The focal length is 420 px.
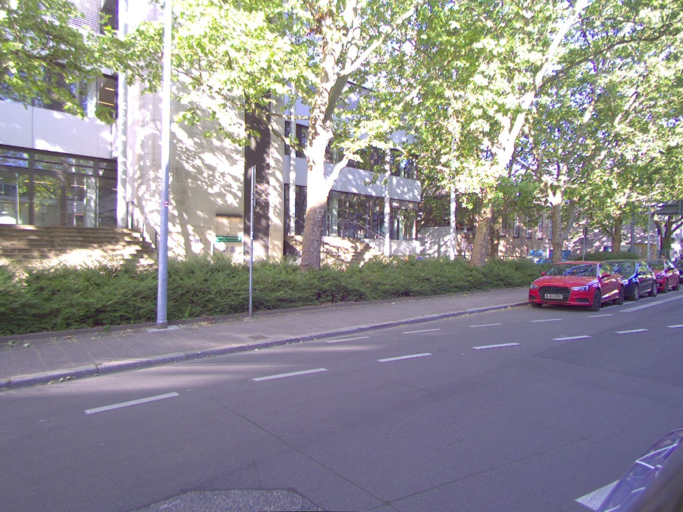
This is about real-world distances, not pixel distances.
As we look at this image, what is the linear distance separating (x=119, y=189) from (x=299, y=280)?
9330 millimetres

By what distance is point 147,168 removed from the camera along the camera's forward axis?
52.4 ft

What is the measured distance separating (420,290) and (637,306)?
630cm

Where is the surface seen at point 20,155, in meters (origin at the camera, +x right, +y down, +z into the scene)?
(-14.77, -4.42, 18.37)

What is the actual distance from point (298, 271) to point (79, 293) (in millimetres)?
5240

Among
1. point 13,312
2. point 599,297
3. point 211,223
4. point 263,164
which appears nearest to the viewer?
point 13,312

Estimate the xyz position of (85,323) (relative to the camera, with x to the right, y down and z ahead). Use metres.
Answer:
(-4.49, 1.14, 7.12)

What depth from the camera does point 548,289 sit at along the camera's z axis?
42.3 ft

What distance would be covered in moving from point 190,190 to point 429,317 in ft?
35.7

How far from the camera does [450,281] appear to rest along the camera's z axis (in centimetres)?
1529

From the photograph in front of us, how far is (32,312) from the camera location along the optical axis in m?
6.64

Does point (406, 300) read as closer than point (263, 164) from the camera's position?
Yes

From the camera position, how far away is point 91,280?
8144mm

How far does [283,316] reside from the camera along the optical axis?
30.5 ft

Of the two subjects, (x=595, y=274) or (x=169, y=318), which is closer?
(x=169, y=318)

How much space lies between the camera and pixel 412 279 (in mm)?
14146

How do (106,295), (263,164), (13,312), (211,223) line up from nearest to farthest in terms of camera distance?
(13,312), (106,295), (211,223), (263,164)

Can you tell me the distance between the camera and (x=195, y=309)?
854 cm

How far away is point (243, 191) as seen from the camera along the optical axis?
715 inches

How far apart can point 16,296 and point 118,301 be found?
1.61 meters

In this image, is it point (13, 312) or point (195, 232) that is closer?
point (13, 312)

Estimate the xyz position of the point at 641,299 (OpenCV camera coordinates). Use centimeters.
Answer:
(1038, 145, 1560)

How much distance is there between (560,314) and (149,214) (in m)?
14.2
